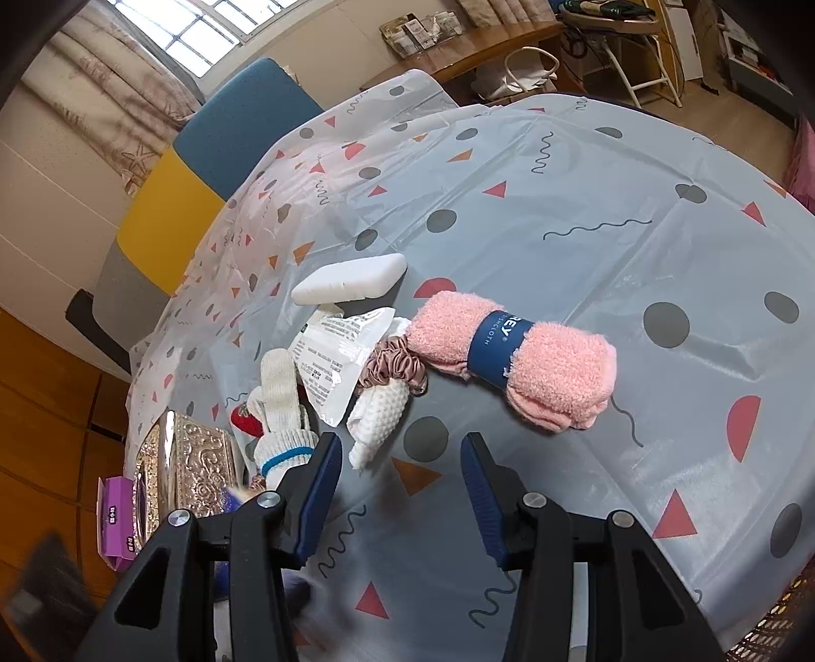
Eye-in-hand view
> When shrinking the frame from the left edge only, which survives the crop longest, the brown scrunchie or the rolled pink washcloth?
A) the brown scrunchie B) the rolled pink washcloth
B) the rolled pink washcloth
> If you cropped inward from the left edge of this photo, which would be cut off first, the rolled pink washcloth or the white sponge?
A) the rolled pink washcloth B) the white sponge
B) the white sponge
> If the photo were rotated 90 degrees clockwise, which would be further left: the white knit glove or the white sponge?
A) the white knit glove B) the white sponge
A) the white knit glove
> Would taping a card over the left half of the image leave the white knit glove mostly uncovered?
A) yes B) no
B) no
